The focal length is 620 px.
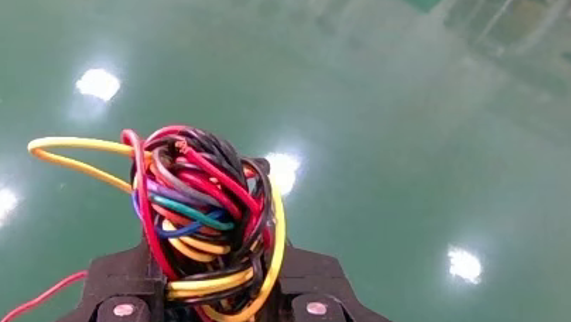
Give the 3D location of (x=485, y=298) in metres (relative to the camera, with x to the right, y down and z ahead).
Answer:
(0.663, 0.470, 2.202)

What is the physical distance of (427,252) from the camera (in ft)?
7.401

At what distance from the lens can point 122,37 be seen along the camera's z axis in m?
2.439

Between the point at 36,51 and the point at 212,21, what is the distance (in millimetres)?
977

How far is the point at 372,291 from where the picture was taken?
196.5 centimetres

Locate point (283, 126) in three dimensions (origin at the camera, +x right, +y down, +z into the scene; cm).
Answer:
(-1.7, -13.2, 246.8)

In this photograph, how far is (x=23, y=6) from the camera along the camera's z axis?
227.7 centimetres

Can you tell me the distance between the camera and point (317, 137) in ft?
8.261

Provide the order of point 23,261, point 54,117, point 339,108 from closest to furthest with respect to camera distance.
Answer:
point 23,261, point 54,117, point 339,108

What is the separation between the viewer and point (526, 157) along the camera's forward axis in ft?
10.525

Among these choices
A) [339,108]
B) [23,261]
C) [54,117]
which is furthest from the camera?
[339,108]

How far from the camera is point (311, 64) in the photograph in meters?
2.984

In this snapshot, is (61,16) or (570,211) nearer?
(61,16)

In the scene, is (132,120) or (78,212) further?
(132,120)

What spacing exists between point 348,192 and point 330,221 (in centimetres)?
21.8

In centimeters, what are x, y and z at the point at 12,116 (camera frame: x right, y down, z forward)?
(-83.5, -14.3, 180.0)

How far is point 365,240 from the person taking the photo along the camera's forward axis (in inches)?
84.44

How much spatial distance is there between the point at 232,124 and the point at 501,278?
1108 mm

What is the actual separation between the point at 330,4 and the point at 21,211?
2464mm

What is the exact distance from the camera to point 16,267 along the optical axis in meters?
1.408

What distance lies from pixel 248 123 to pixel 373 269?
2.376ft

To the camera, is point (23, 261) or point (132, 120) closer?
point (23, 261)

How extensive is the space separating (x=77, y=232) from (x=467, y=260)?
1412 mm
